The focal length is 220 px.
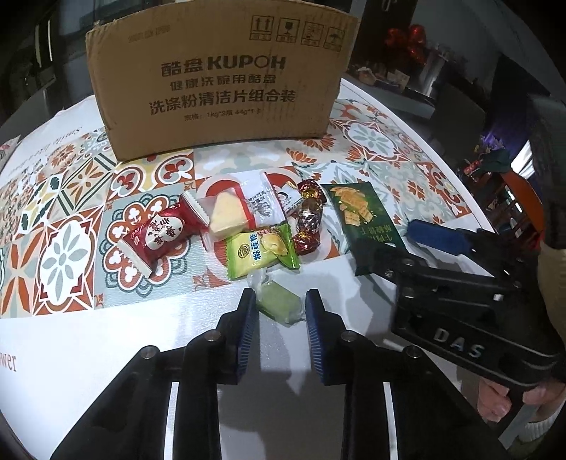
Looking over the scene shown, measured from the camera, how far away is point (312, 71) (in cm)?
15.1

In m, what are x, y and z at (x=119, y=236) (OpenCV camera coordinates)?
(-0.125, -0.003, 0.136)

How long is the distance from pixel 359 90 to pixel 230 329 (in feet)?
1.71

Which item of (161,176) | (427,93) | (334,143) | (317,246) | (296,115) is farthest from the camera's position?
(427,93)

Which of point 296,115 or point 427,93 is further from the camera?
point 427,93

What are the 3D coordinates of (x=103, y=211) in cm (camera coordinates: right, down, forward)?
(-15.7, -2.6, 14.4)

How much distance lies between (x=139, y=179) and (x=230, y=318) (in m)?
0.16

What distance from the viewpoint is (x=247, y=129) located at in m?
0.20

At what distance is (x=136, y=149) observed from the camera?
16.8cm

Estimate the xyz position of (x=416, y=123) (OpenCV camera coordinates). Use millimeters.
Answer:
(1834, -1576, 2186)

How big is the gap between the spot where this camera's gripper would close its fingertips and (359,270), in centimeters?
5.8

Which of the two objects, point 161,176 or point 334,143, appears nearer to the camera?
point 161,176

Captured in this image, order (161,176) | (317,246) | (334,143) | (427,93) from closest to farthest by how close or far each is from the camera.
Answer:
(317,246)
(161,176)
(334,143)
(427,93)

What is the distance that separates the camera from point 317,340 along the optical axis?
8.1 centimetres

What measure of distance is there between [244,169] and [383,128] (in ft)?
0.81

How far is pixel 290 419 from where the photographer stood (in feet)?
0.30

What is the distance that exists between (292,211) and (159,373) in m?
0.13

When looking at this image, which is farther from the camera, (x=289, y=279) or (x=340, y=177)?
(x=340, y=177)

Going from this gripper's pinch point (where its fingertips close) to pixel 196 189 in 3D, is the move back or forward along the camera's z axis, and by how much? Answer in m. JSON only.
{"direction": "forward", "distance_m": 0.037}

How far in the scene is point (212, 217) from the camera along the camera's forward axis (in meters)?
0.14

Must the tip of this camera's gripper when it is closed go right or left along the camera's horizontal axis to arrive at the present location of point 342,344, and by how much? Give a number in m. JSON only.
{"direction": "right", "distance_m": 0.024}

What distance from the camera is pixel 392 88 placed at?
170.1cm

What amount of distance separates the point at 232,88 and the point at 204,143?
0.214 feet

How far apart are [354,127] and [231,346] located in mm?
307

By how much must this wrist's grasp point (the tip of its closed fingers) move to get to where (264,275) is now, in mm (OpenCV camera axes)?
(-10, -13, 1)

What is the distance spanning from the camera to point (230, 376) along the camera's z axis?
6.5 centimetres

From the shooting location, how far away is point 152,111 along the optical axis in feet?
0.46
